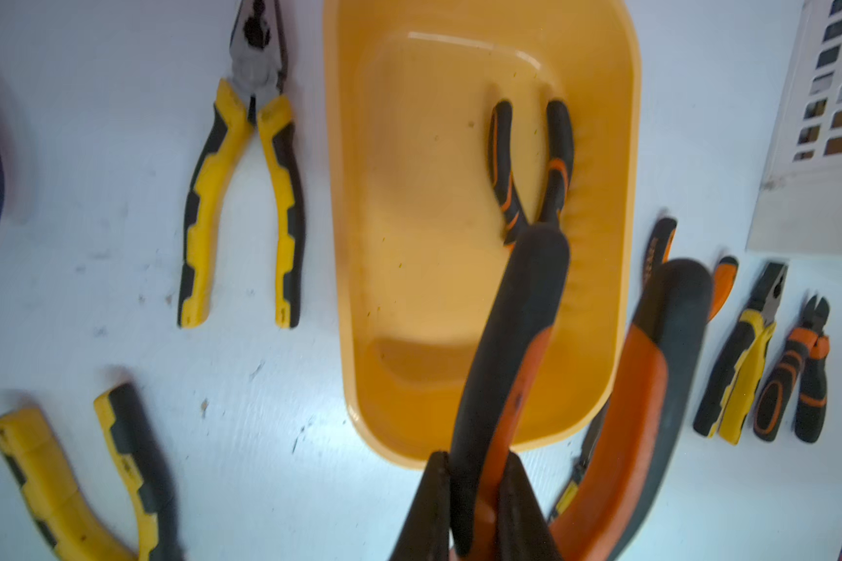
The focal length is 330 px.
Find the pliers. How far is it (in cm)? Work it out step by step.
Position in the image: (733, 378)
Edge pixels: (725, 343), (765, 358)
Size in pixels = sqrt((765 - 725)^2 + (358 - 343)^2) = 43 px
Actual size: about 4.2 cm
Distance = focal length * actual size / size in pixels = 330 * 4.2 / 43 = 32.2 cm
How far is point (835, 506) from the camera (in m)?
0.444
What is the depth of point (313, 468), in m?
0.221
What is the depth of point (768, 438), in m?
0.346
